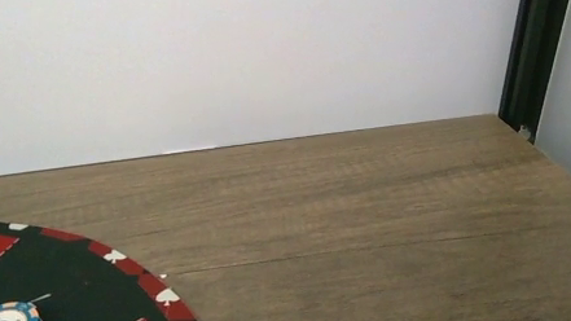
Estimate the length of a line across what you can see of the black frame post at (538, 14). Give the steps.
Actual span ≈ 3.8 cm
Endpoints: (518, 9), (563, 20)
Span in the image = sqrt((563 - 518)^2 + (20 - 9)^2) = 46 px
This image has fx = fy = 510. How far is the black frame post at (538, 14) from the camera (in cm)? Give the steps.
Distance from the camera = focal length * actual span / span in the image = 510 * 3.8 / 46 = 42.1 cm
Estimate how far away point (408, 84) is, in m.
0.49
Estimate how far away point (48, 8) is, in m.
0.40
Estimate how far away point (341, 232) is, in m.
0.34
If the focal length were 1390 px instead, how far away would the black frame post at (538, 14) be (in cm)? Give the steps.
Distance from the camera = focal length * actual span / span in the image = 1390 * 3.8 / 46 = 114.8 cm
